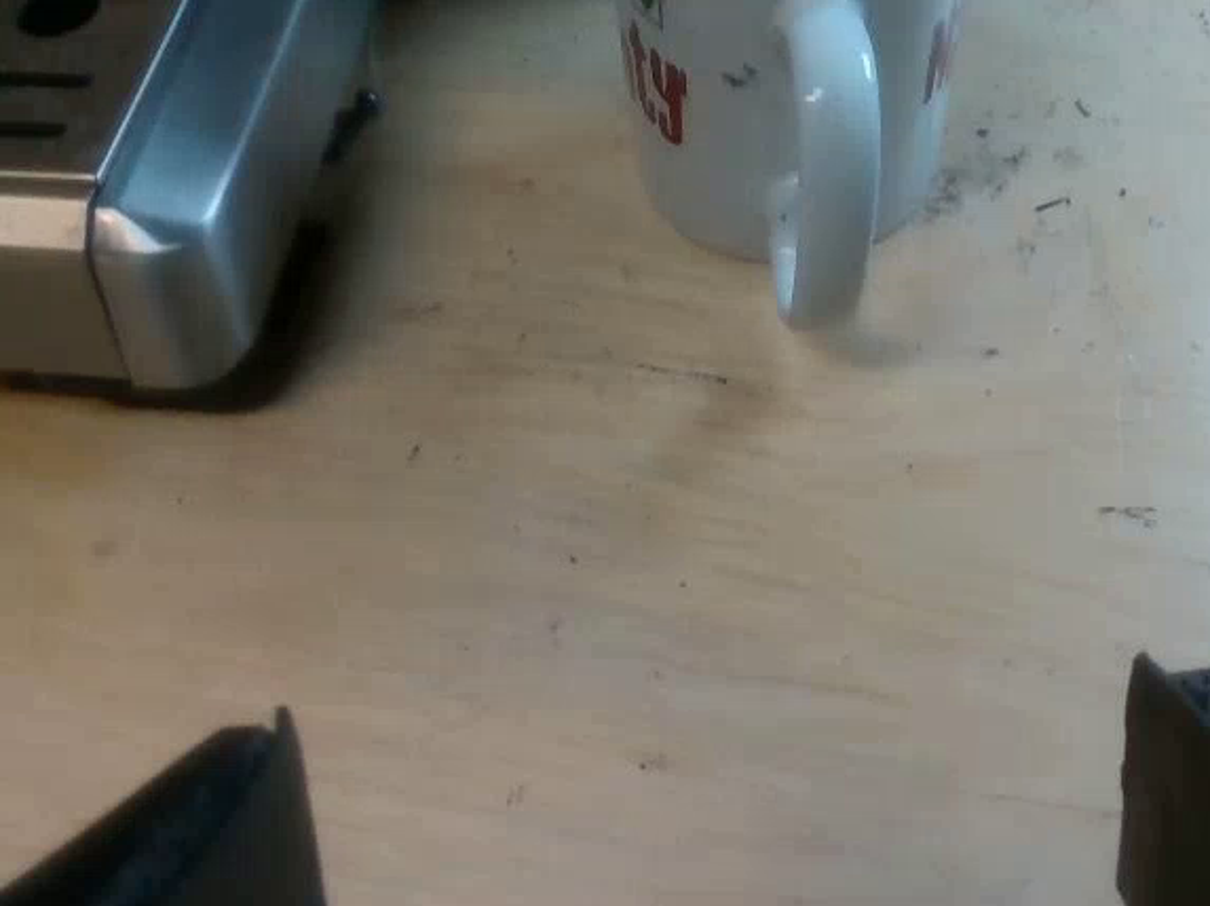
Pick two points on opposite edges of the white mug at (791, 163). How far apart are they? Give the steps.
True size ≈ 7.6 cm
Opposite edges: (640, 163), (938, 163)
Apparent size = 938 - 640 = 298 px
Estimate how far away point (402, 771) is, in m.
0.268
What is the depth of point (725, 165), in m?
0.303
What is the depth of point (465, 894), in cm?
25.4
